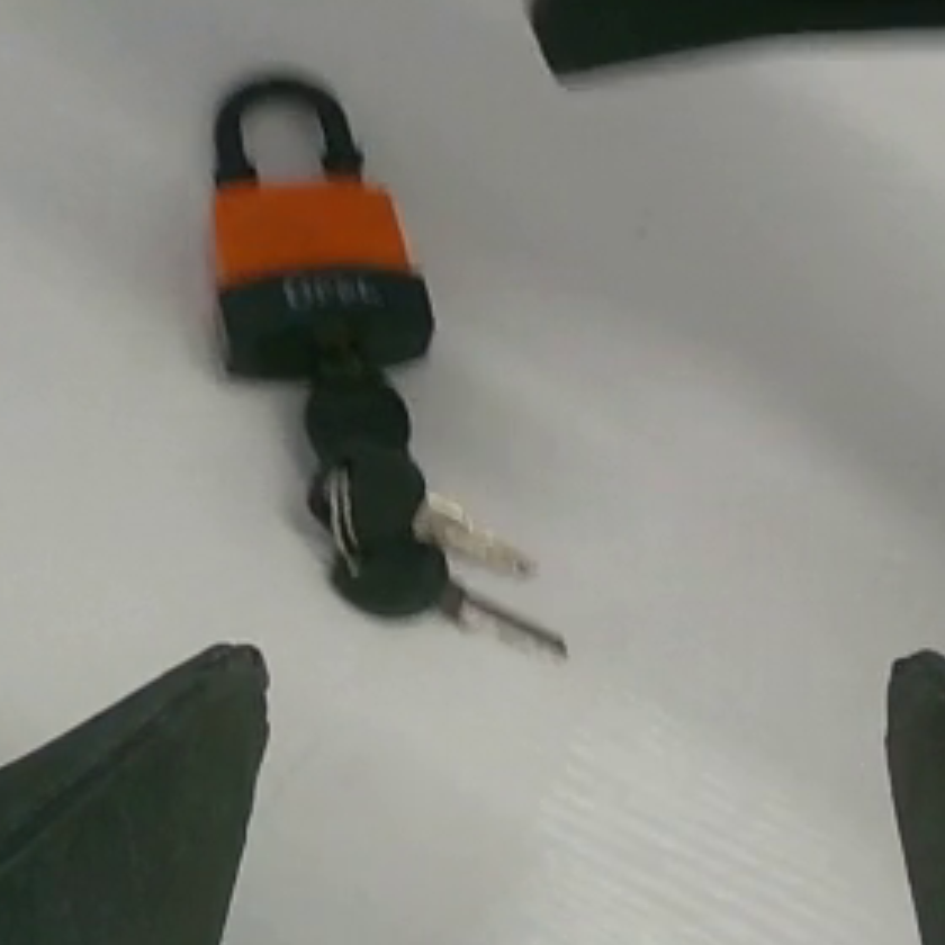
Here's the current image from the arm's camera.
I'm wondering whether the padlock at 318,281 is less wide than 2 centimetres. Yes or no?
no
